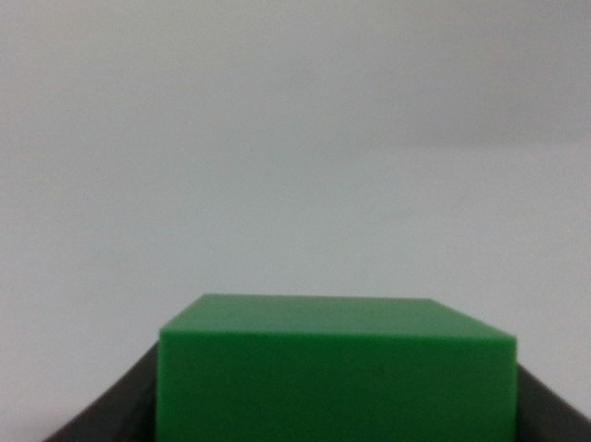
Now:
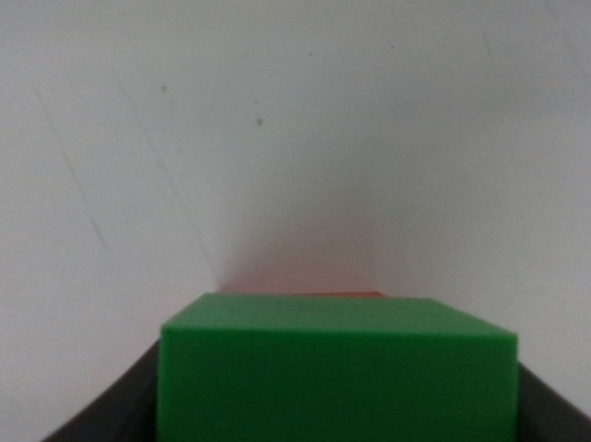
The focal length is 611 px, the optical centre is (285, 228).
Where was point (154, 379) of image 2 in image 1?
on the gripper
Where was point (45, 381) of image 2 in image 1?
out of view
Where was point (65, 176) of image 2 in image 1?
out of view
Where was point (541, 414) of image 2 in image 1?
on the gripper
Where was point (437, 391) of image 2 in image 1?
moved
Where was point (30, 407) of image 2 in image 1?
out of view
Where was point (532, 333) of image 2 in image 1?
out of view
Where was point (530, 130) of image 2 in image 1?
hidden
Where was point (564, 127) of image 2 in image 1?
hidden
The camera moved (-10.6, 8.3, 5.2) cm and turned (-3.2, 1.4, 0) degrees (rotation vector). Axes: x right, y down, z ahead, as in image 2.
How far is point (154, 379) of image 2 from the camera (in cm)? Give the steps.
Same point in image 1: it moves with the camera, so can't triangulate
Depth ≈ 9.8 cm
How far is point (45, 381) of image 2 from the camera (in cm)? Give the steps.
Same point in image 1: out of view, so can't triangulate
Depth ≈ 17.8 cm
